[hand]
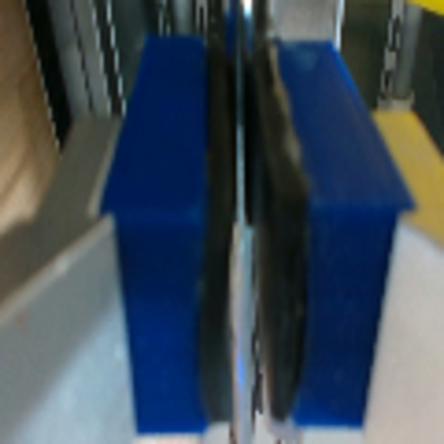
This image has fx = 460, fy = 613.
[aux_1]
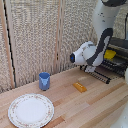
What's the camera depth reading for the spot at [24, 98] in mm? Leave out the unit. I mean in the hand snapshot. 191
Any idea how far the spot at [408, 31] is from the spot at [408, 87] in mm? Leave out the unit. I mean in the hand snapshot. 29
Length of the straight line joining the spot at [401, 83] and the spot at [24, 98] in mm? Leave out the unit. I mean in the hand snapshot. 213
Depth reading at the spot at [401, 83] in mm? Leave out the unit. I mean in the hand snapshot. 281
